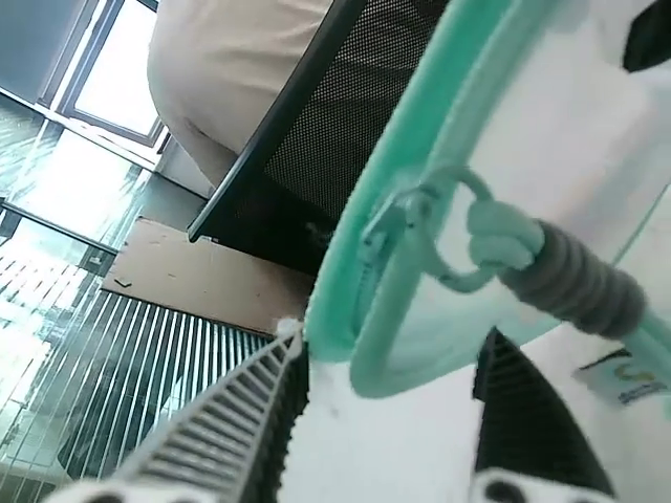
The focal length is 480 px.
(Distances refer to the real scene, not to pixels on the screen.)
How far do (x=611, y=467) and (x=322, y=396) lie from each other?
0.829ft

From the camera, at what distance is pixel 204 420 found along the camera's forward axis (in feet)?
0.316

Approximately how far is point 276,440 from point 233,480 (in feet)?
0.054

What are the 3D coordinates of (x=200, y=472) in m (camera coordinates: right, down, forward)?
(-0.022, 0.040, 0.085)

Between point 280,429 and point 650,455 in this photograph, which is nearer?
point 280,429

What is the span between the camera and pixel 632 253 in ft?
0.839

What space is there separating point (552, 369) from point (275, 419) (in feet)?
0.706

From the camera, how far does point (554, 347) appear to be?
0.267 m

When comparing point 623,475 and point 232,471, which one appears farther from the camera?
point 623,475

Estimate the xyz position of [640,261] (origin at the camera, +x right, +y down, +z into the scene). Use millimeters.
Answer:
(165, 8, 251)

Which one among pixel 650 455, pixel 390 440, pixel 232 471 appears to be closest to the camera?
pixel 232 471

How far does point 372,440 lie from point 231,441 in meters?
0.290

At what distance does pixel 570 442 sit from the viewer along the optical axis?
93 millimetres

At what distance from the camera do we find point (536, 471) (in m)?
0.089

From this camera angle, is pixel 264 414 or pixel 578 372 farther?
pixel 578 372

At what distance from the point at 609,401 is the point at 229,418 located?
8.40 inches

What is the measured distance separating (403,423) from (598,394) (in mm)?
138

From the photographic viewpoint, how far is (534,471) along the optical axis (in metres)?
0.089

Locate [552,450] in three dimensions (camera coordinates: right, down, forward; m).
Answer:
(0.044, 0.039, 0.092)

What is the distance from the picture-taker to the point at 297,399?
0.377 ft

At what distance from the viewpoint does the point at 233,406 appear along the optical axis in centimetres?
10.0

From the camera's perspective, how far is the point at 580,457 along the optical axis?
90 millimetres

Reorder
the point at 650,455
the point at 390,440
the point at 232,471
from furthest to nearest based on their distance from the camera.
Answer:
the point at 390,440 > the point at 650,455 > the point at 232,471
